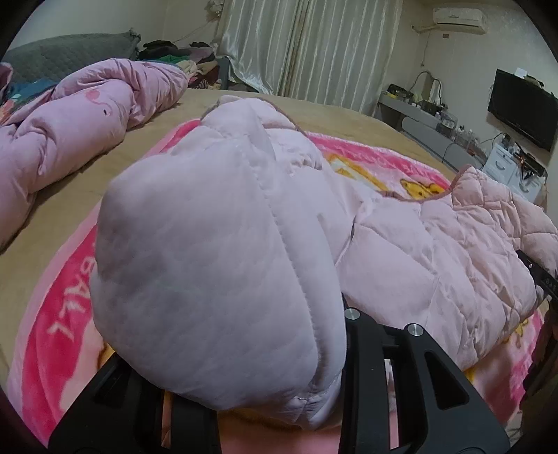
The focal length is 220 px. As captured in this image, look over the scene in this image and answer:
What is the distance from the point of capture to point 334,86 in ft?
7.394

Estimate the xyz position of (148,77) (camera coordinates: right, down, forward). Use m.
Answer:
(-0.456, -0.512, 0.520)

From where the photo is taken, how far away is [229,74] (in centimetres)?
198.8

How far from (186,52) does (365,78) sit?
2.136 m

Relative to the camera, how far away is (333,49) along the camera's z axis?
1.898 m

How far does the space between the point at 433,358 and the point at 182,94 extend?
1181 mm

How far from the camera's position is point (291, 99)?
133.0 centimetres

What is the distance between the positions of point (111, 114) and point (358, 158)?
73.6cm

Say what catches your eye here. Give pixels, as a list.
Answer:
- blanket (52,314)

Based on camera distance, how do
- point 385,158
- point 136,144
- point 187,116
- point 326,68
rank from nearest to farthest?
point 136,144, point 385,158, point 187,116, point 326,68

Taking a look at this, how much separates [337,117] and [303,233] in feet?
4.146

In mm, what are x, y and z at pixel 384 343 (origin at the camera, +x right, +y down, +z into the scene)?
(39, 44, 64)

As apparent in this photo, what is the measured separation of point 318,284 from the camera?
0.060 m

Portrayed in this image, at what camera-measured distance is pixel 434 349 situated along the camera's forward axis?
5.2 cm

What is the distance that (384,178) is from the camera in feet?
1.778

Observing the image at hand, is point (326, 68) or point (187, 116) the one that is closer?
point (187, 116)

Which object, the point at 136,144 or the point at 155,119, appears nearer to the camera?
the point at 136,144

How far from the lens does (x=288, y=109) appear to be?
1025 mm
